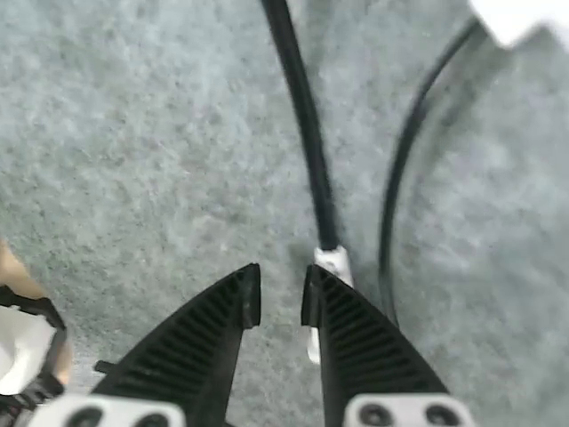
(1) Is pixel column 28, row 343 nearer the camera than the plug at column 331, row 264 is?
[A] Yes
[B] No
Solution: B
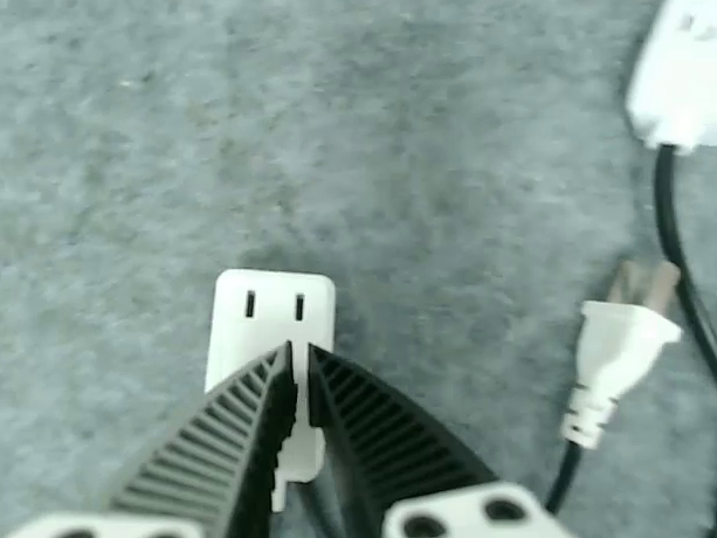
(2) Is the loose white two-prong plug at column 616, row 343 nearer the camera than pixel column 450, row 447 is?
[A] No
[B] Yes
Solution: A
